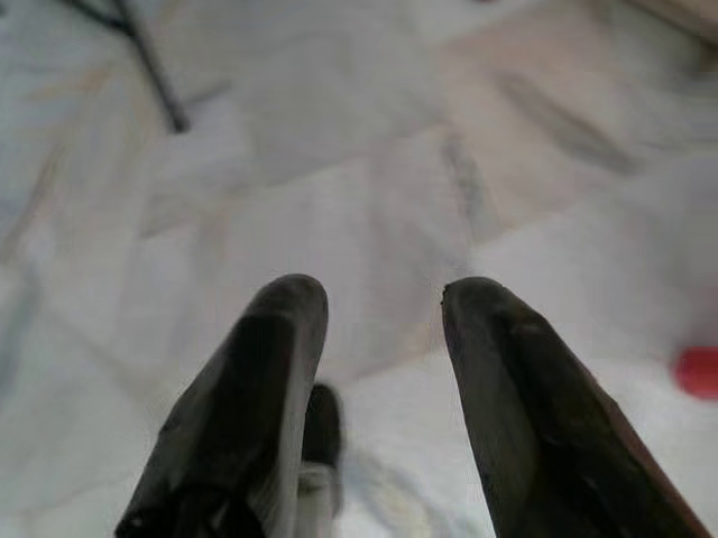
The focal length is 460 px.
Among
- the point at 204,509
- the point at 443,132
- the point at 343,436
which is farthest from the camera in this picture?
the point at 443,132

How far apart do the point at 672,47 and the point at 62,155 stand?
1109mm

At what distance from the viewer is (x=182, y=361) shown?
70.3 cm

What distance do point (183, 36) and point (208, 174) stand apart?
269 mm

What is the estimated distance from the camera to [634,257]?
0.756m

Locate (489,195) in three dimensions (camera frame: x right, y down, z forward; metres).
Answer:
(0.211, -0.115, 0.730)

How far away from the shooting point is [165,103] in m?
0.719

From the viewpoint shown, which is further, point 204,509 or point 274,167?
point 274,167

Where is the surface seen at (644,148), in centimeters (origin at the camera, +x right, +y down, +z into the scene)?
(50.1, -20.8, 79.1)

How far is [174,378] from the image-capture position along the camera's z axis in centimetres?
69.8

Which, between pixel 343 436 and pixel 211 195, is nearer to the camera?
pixel 343 436

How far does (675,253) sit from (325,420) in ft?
2.123

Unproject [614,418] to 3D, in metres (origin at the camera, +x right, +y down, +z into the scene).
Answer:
(0.035, 0.021, 0.062)

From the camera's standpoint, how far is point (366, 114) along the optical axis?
0.784m

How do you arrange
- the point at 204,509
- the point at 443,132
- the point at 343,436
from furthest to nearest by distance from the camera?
the point at 443,132, the point at 343,436, the point at 204,509

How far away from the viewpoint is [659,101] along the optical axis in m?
0.801

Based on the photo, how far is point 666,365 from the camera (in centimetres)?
68.1

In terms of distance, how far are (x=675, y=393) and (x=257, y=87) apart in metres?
0.828

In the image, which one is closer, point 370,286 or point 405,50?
point 370,286

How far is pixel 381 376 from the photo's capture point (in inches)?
26.63

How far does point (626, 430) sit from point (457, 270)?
0.638 meters

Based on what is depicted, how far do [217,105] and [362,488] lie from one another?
67.6 cm

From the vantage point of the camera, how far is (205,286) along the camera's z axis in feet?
2.420
